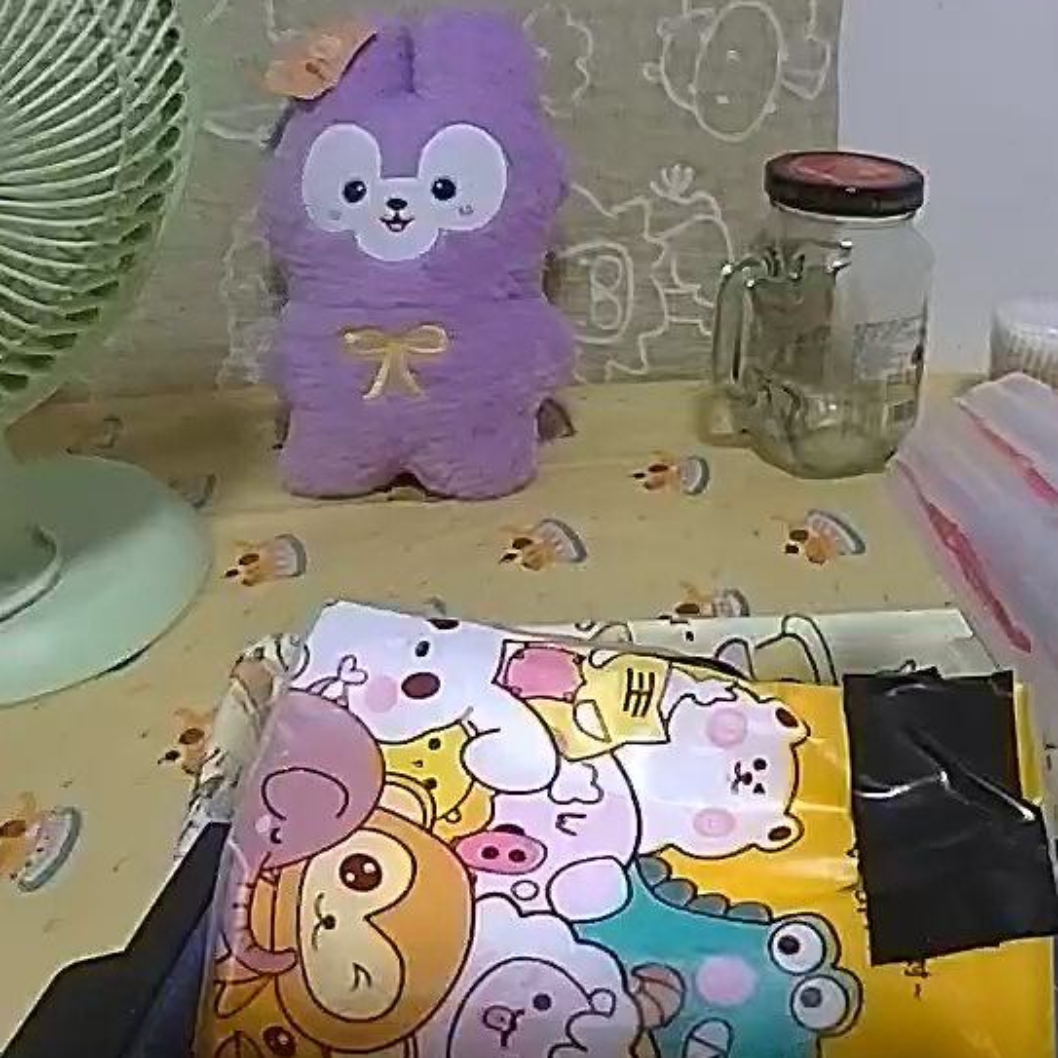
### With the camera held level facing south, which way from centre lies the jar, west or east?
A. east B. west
B. west

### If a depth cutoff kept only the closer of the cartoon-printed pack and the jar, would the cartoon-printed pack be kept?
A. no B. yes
B. yes

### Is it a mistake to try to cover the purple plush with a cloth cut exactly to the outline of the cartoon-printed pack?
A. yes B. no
A. yes

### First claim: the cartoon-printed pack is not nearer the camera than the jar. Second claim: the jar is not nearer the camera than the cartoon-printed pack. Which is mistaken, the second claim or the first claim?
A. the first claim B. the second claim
A. the first claim

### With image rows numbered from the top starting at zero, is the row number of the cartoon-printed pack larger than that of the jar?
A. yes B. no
A. yes

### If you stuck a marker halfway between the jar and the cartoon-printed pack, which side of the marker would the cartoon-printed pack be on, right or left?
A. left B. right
A. left

